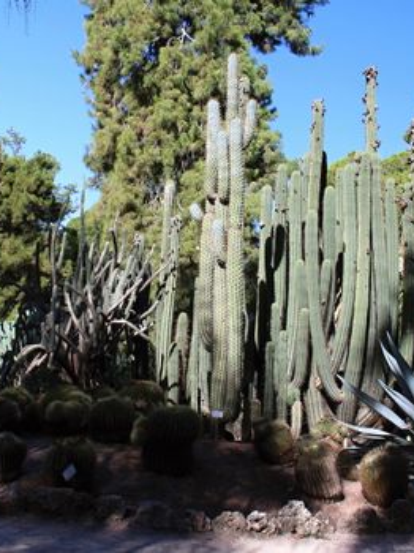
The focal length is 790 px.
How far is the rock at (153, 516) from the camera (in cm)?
615.2
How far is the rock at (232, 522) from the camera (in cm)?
610.5
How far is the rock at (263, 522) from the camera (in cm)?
607.8
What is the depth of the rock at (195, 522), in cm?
609.0
